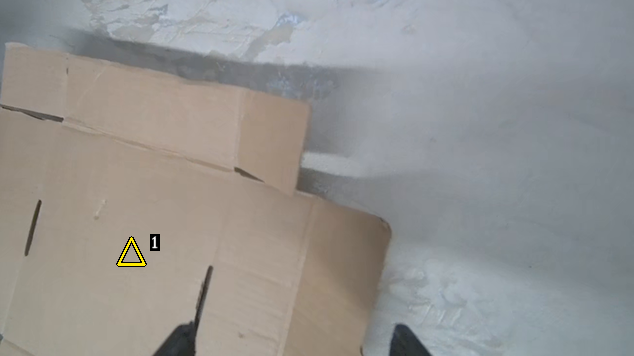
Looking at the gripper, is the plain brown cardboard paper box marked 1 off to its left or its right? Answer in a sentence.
The plain brown cardboard paper box marked 1 is positioned to the gripper's left.
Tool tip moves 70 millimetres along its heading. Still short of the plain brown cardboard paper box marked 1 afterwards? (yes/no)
yes
